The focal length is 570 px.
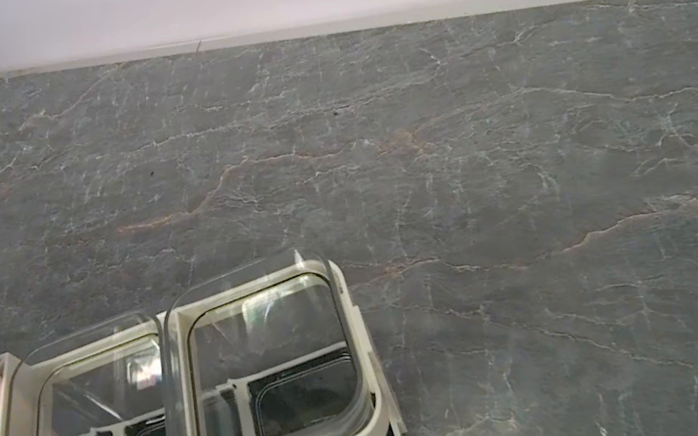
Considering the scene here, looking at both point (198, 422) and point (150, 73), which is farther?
point (150, 73)

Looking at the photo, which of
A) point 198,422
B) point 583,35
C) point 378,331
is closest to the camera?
point 198,422

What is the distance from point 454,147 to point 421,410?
16.6cm

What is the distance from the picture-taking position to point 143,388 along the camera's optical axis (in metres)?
0.227

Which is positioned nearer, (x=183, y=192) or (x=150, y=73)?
(x=183, y=192)

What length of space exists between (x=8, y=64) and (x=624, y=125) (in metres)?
0.669

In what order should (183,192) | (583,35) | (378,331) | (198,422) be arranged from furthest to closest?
1. (183,192)
2. (583,35)
3. (378,331)
4. (198,422)

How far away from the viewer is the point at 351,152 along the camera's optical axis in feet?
1.376

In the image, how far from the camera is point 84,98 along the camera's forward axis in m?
0.570

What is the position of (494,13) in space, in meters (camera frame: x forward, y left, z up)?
(0.452, -0.102, 0.139)

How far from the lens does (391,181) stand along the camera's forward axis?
0.394m

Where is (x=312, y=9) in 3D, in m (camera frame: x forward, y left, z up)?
(0.507, 0.036, 0.167)

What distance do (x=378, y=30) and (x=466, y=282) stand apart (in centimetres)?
23.0

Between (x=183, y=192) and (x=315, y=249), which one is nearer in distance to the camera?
(x=315, y=249)

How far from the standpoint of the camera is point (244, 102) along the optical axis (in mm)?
486

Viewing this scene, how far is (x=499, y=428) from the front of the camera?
292mm

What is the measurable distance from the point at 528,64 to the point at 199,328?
293 millimetres

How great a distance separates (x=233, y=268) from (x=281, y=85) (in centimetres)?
16.4

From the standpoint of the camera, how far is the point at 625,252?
325 mm

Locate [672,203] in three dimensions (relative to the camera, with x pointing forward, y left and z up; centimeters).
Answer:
(33.3, -16.6, 0.6)

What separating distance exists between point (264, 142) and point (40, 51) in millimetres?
364

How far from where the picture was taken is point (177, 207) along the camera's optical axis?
1.451 ft

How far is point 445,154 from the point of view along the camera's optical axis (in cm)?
39.4
